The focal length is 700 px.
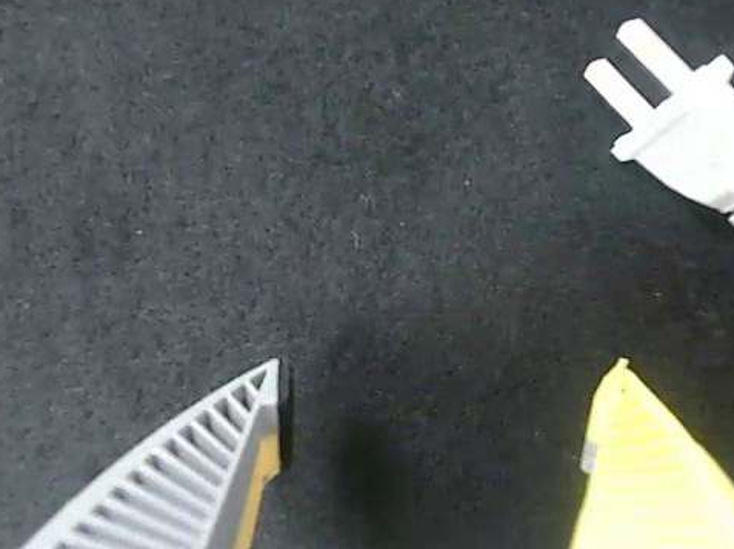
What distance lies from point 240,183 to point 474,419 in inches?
2.66

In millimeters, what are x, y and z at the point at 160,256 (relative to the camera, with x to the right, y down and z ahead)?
(-43, -4, 145)

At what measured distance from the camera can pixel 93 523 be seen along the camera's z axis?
0.084m

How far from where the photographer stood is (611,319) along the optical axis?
139 millimetres

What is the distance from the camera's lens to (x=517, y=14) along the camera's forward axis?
149mm

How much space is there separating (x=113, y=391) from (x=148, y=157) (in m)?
0.050

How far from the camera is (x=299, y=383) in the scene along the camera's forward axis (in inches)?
5.51

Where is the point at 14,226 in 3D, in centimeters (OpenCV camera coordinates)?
(-7.6, -1.0, 14.7)

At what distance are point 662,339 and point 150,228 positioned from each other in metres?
0.105

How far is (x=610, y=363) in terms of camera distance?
0.138 m

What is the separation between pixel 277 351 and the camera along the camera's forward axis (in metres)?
0.141

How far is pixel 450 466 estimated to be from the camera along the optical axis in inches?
5.37

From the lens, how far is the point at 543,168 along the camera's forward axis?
144mm

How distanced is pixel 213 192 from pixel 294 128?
2.2 cm

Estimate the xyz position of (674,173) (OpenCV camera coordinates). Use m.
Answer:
(0.057, -0.019, 0.134)

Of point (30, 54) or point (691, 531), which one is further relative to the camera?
point (30, 54)

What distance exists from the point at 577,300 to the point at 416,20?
0.067 meters

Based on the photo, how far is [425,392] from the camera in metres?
0.139

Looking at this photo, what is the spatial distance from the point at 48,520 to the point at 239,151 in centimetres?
8.5

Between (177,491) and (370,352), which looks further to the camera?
(370,352)

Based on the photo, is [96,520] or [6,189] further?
[6,189]
